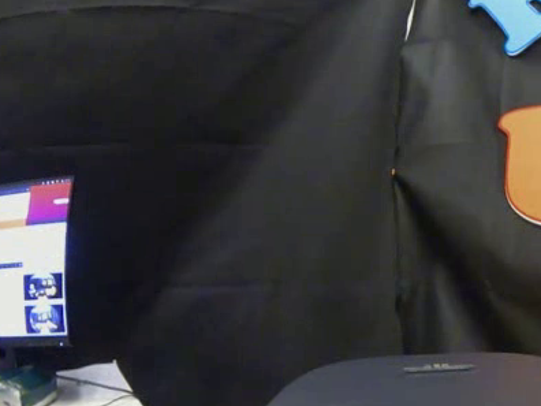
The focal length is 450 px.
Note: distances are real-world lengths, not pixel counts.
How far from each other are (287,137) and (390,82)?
0.316m

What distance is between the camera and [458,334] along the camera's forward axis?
2.627 feet

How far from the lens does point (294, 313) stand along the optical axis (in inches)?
37.08

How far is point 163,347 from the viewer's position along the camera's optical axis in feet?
3.015

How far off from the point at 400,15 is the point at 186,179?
74.3cm

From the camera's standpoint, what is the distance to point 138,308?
92.2 cm

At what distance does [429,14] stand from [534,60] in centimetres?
40.0

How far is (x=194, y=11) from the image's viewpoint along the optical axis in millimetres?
951

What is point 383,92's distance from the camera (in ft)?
3.468

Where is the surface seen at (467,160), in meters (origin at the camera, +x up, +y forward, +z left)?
(0.112, 0.852, -0.407)

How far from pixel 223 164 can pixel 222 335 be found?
413mm

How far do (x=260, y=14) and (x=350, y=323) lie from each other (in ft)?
2.859

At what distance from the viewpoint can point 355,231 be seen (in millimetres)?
985

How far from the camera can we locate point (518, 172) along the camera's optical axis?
74.6 cm

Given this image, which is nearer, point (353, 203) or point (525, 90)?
point (525, 90)

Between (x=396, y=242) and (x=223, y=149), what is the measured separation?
47.7 cm

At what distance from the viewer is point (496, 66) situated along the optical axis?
85.2cm

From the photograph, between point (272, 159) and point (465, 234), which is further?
point (272, 159)

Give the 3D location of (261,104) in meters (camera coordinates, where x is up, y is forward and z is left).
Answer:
(0.253, 0.994, 0.037)

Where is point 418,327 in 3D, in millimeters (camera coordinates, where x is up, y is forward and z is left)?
(-319, 897, -327)
